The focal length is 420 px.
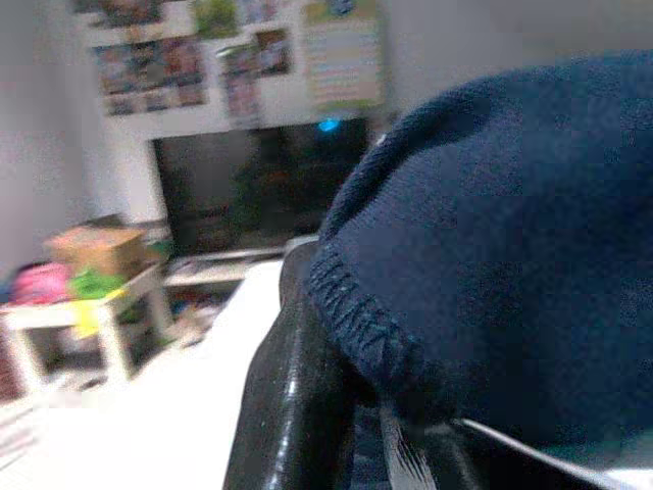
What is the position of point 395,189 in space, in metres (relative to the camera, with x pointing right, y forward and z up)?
(0.010, 0.065, 0.009)

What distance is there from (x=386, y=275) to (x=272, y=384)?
22 millimetres

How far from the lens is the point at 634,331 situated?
62 mm

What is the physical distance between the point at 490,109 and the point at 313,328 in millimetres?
43

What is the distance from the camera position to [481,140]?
0.212 ft

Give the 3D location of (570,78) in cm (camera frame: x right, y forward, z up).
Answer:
(3.6, 6.1, 2.5)

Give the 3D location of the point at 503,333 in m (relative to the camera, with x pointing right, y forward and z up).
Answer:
(0.025, 0.059, -0.013)

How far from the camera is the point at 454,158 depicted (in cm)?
6.4

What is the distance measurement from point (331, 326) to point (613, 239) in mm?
43

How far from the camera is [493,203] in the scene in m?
0.060

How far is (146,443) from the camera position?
0.363 meters

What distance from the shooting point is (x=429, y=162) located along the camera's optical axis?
65 mm

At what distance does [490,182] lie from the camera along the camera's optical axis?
2.41 inches

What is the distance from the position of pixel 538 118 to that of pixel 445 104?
0.048ft

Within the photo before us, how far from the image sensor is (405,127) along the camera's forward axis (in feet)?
0.212

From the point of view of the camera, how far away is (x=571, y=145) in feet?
0.199

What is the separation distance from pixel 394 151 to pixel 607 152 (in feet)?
0.101

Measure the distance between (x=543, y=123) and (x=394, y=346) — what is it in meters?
0.041
